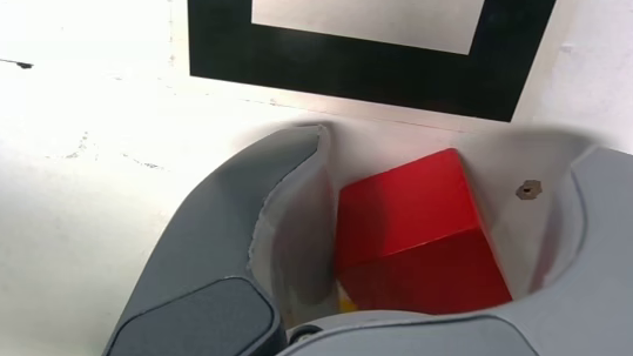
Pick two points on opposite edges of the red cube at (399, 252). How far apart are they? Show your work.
Real span ≈ 4.0 cm
Edges: (336, 275), (481, 223)
Span in the image = √((481 − 336)² + (275 − 223)²) = 154 px
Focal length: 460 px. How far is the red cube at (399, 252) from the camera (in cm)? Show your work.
Depth = focal length × real span ÷ span in the image = 460 × 4.0 ÷ 154 = 11.9 cm
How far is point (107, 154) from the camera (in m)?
0.155
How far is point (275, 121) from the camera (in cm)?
14.3
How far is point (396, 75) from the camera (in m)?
0.132
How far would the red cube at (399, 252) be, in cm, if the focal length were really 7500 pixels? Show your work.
Depth = focal length × real span ÷ span in the image = 7500 × 4.0 ÷ 154 = 194.8 cm
